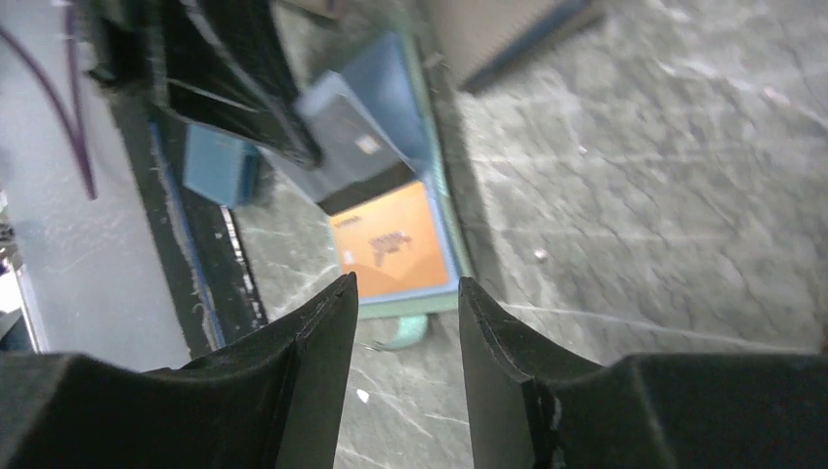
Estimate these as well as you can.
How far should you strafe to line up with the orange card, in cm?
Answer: Left: 1.6 centimeters.
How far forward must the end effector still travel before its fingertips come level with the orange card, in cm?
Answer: 7.3 centimeters.
